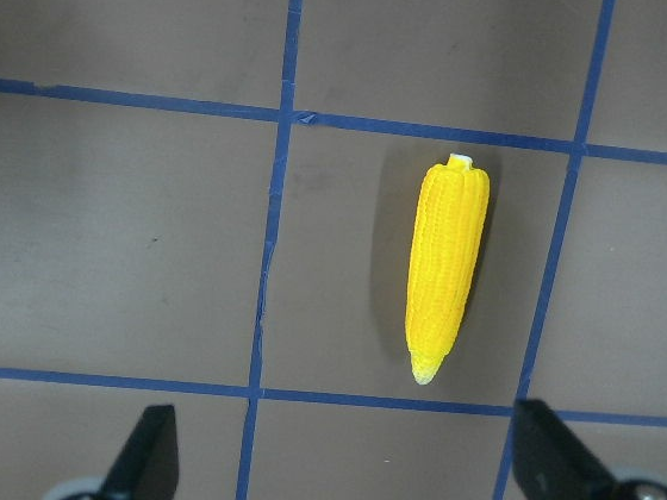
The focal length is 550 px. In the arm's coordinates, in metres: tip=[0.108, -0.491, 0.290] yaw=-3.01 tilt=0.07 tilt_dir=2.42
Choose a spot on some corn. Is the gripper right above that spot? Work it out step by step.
Corn: pixel (453, 202)
Where the gripper would land: (299, 227)
Error right in the image ≈ 0.112 m
Error up in the image ≈ 0.024 m
Image right, in the arm's axes = (cos(yaw), sin(yaw)) = (cos(-3.01), sin(-3.01)) = (-0.991, -0.131)
Image up, in the arm's axes = (-sin(yaw), cos(yaw)) = (0.131, -0.991)
Move = error right * image right + error up * image up = 0.112 * (-0.991, -0.131) + 0.024 * (0.131, -0.991) = (-0.108, -0.038) m
Target = tip + move = (0.108, -0.491) + (-0.108, -0.038) = (0.000, -0.529) m
Length of the move = sqrt((-0.108)^2 + (-0.038)^2) = 0.114 m
Lined up (within 0.02 m)? 0.114 >= 0.02, so no
